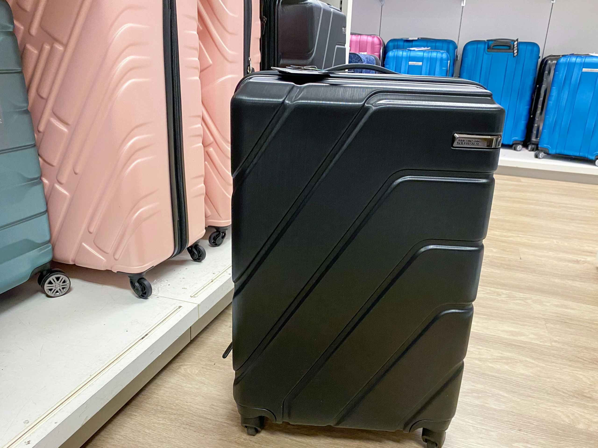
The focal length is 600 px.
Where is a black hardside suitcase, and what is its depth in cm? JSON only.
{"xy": [540, 101], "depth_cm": 329.7}
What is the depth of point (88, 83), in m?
1.55
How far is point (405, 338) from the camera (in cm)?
142.1
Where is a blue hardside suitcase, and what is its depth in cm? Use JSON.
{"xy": [505, 78], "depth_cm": 331.9}
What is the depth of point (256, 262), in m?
1.42
